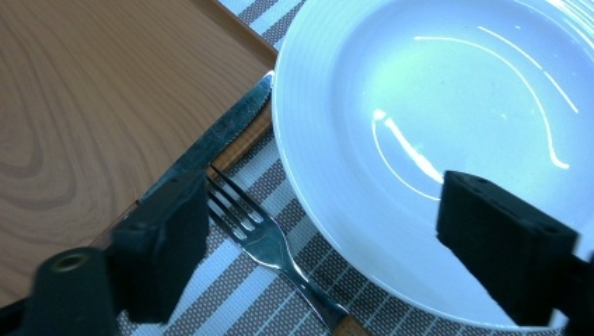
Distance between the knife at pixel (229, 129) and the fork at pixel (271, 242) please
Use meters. 0.07 meters
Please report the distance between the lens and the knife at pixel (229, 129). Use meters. 0.17 meters
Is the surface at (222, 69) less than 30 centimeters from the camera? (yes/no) yes
